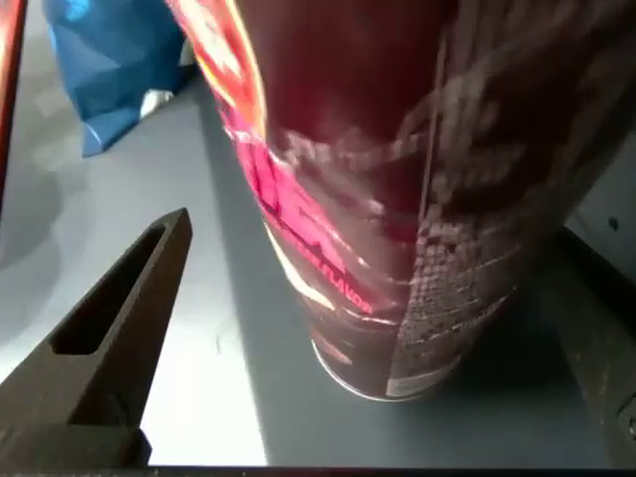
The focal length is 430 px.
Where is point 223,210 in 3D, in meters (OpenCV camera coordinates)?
(-0.052, -0.016, 0.241)

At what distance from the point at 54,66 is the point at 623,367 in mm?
379

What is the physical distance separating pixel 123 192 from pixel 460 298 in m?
0.23

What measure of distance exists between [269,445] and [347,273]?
0.13 m

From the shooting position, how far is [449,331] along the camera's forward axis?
3.76 inches

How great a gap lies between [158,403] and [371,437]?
0.309ft

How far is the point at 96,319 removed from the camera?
86 mm

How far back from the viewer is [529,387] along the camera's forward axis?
175 millimetres

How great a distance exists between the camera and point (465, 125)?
4.4 cm

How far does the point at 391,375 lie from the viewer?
0.12m

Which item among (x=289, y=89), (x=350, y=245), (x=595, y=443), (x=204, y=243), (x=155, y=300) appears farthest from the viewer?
(x=204, y=243)

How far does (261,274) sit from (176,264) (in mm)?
108

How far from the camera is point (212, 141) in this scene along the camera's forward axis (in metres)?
0.27

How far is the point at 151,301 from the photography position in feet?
0.32

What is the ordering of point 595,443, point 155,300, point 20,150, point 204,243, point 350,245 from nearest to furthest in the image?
point 350,245
point 155,300
point 595,443
point 204,243
point 20,150

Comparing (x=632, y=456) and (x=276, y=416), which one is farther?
(x=276, y=416)

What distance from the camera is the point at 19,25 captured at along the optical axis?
1.160 feet

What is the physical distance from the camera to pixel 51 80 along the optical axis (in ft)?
1.03

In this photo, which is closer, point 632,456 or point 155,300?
point 632,456

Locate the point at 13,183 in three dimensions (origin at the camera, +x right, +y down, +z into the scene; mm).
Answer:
(-185, -34, 269)

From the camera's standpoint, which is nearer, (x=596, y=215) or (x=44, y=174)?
(x=596, y=215)

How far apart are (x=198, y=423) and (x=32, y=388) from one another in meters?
0.13

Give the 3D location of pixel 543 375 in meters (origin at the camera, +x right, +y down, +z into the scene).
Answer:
(0.093, 0.057, 0.176)
